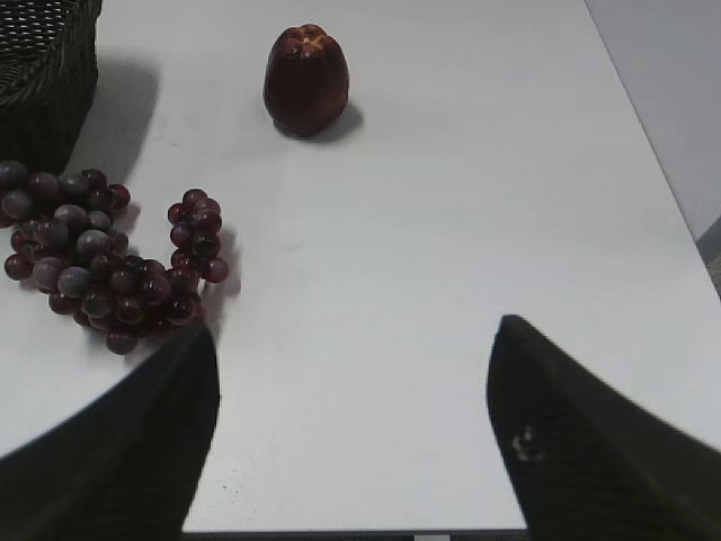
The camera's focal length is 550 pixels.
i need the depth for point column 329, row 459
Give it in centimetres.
~30.7 centimetres
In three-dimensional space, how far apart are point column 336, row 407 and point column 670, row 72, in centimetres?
~37.2 centimetres
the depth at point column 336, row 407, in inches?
~12.7 inches
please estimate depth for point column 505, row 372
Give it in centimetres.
~11.1 centimetres
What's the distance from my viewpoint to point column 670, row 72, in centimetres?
~44.6 centimetres
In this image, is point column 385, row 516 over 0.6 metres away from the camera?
no
